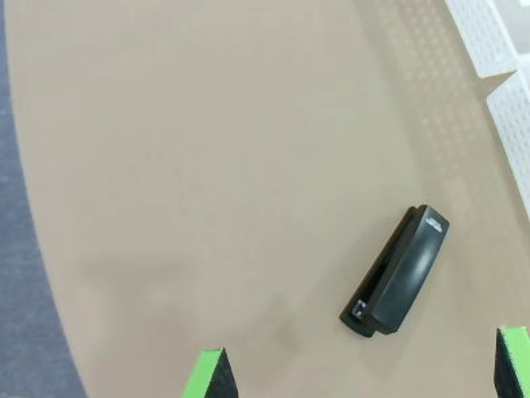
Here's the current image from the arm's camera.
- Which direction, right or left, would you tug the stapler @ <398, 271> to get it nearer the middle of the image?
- Left
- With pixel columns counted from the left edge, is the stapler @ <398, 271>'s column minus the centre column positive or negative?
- Positive
